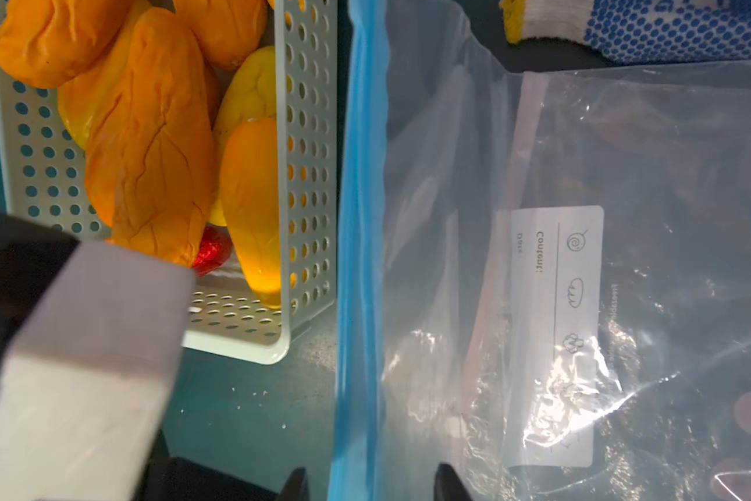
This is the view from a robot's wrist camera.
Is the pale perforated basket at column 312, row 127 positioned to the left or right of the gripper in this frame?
Left.

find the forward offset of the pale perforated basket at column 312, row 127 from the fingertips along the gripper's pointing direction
18.4 centimetres.

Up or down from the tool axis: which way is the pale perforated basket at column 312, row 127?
Up.

